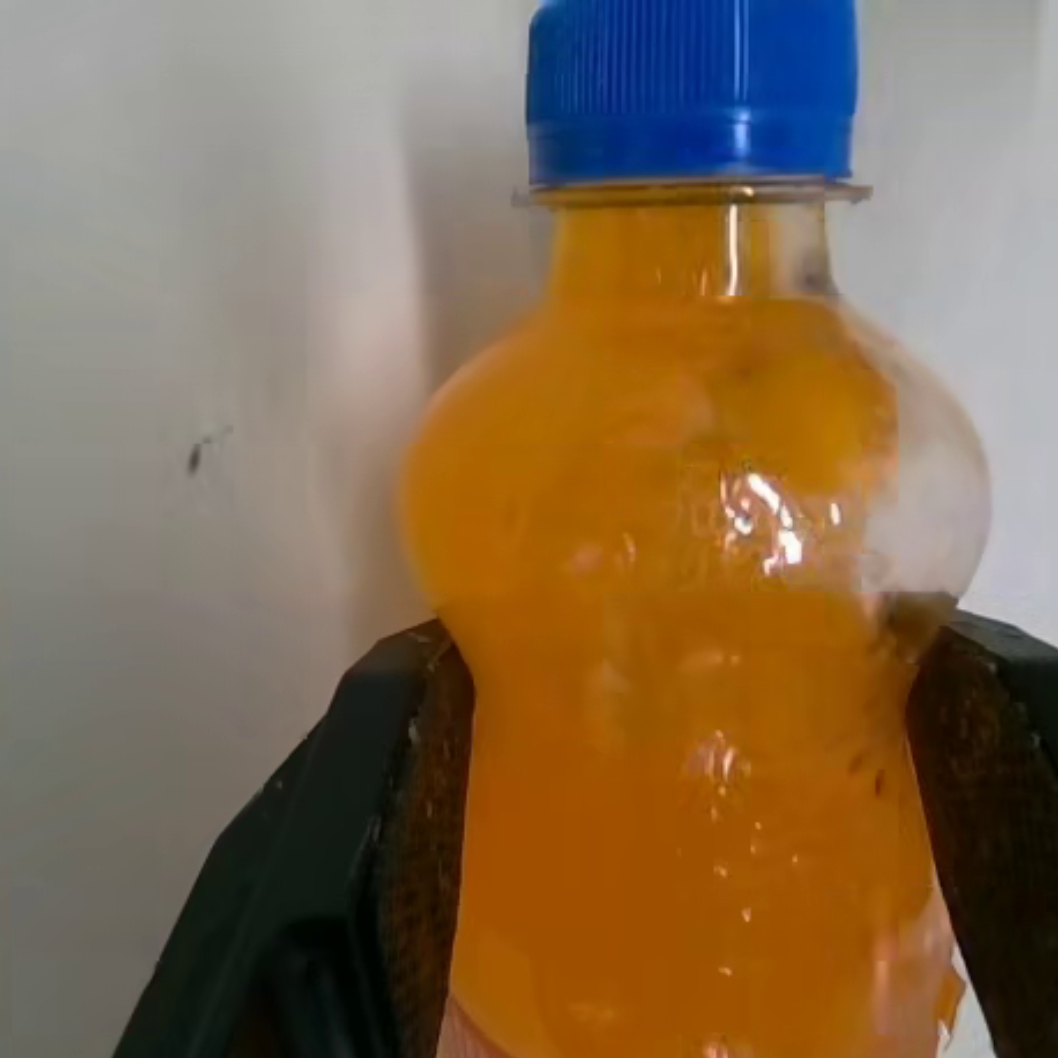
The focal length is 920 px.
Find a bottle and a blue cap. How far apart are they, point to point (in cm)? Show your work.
Bottle: pixel (698, 502), depth ≈ 7.9 cm
Blue cap: pixel (645, 91), depth ≈ 7.3 cm
Difference across the image ≈ 3.3 cm
Depth difference = 7.9 - 7.3 = 0.6 cm
Straight-line distance = √(difference across the image² + depth difference²) = √(3.3² + 0.6²) = 3.4 cm
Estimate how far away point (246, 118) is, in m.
0.092
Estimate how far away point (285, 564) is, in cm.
10.4
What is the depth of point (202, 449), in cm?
9.6
